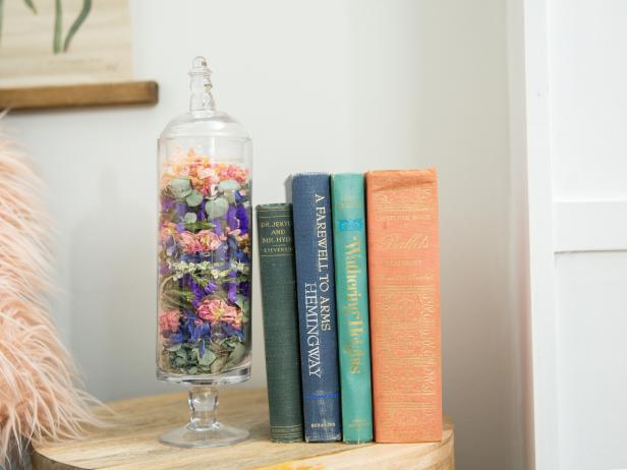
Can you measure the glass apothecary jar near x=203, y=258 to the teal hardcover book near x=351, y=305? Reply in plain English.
roughly 123 mm
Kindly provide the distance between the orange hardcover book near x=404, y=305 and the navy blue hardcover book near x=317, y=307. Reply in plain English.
~69 mm
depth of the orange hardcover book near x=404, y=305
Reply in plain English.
That's 798 mm.
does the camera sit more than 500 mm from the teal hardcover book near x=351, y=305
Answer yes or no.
yes
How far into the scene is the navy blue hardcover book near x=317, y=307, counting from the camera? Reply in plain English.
808 mm.
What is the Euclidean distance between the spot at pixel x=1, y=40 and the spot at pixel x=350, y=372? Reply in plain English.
Straight line: 535 mm.
